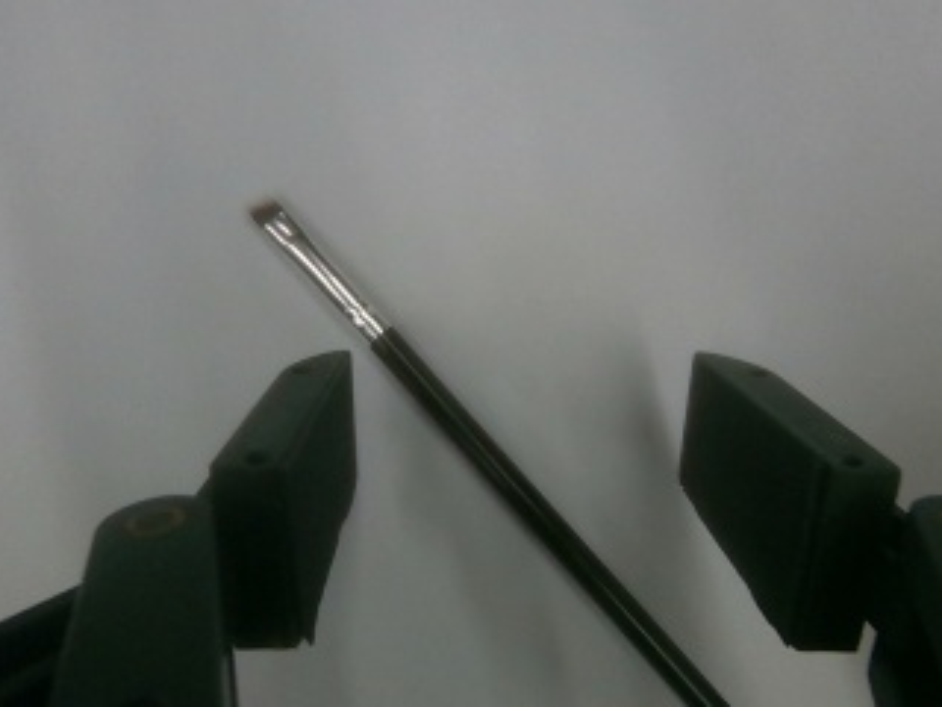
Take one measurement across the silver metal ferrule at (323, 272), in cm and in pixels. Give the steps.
Actual span ≈ 3.5 cm
Edge pixels: (259, 206), (380, 331)
Apparent span = √((380 - 259)² + (331 - 206)²) = 174 px
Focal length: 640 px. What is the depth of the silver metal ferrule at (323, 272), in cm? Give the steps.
Distance = focal length · actual span / apparent span = 640 · 3.5 / 174 = 12.9 cm
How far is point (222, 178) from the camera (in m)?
0.127
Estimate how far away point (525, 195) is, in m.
0.126
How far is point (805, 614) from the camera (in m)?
0.071
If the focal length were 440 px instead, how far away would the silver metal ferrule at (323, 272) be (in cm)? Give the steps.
Distance = focal length · actual span / apparent span = 440 · 3.5 / 174 = 8.9 cm
